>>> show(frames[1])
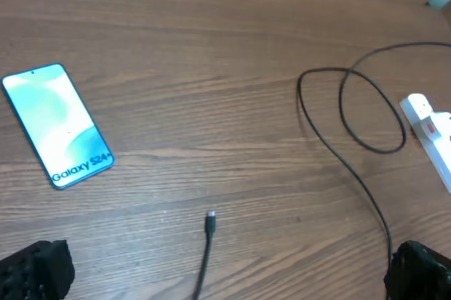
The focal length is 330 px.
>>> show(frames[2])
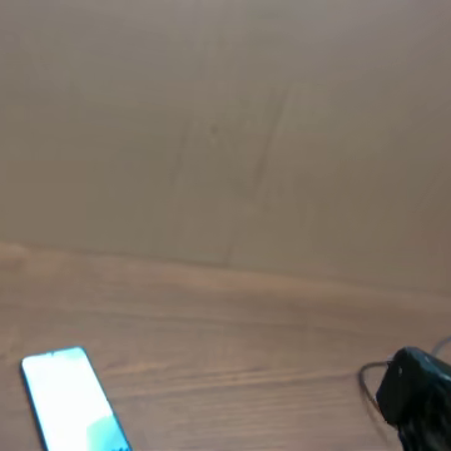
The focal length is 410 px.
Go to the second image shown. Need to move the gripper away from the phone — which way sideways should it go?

Right.

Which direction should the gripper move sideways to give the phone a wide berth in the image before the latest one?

Right.

